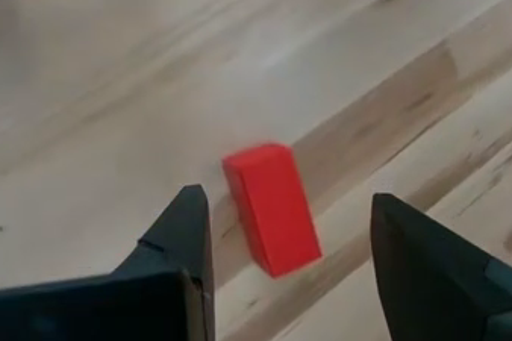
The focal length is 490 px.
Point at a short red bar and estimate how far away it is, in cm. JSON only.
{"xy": [271, 208], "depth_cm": 24.4}
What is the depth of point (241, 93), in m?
0.26
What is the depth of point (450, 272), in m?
0.07
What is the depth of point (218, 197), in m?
0.26
